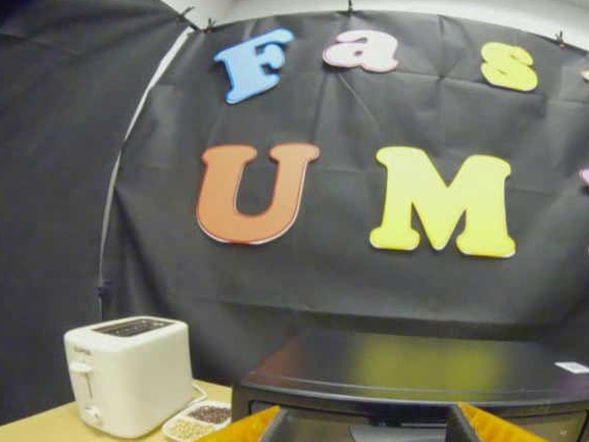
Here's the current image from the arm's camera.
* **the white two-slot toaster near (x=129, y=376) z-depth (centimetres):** 34.2
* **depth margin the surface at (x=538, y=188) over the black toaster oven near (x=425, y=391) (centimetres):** 50.8
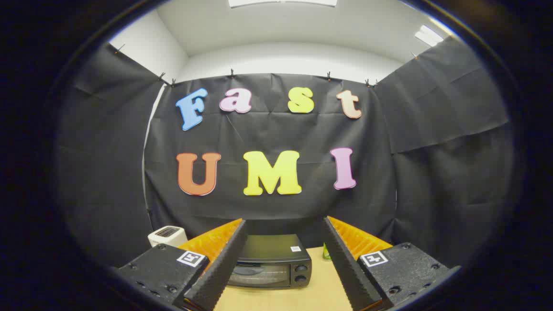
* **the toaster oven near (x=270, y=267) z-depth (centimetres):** 32.7
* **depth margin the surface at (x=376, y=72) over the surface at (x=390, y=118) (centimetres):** 24.9
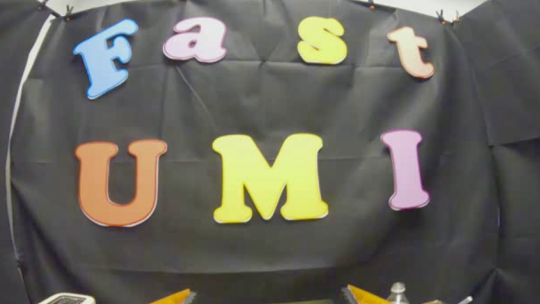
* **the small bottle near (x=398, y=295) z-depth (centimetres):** 48.3
